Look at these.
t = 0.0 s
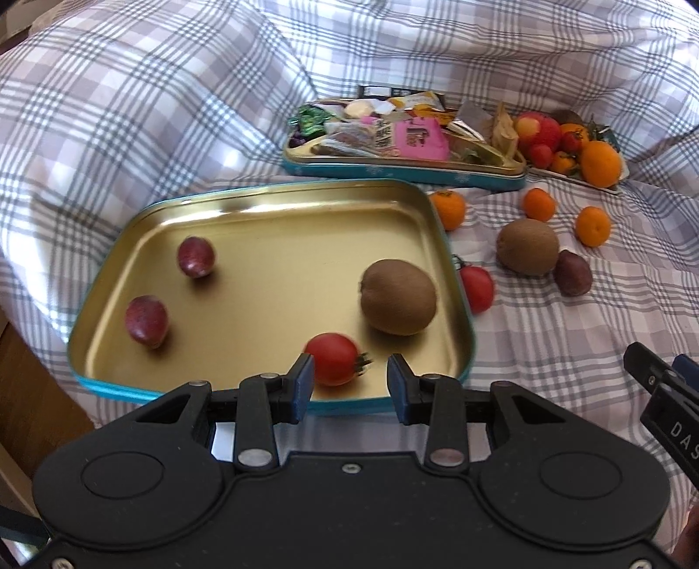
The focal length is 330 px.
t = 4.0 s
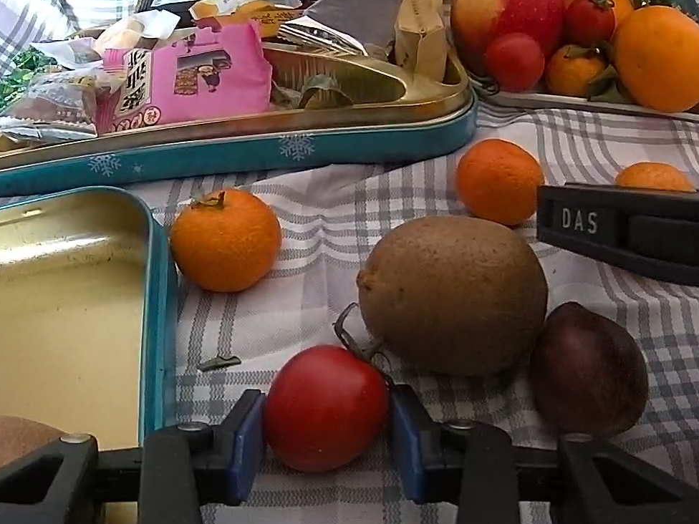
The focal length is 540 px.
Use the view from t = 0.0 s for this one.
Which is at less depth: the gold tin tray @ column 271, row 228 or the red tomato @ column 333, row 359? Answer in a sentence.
The red tomato is nearer the lens.

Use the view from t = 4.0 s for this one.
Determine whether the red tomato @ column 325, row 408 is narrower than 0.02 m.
no

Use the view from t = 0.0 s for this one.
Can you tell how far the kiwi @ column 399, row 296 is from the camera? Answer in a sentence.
The depth is 0.205 m.

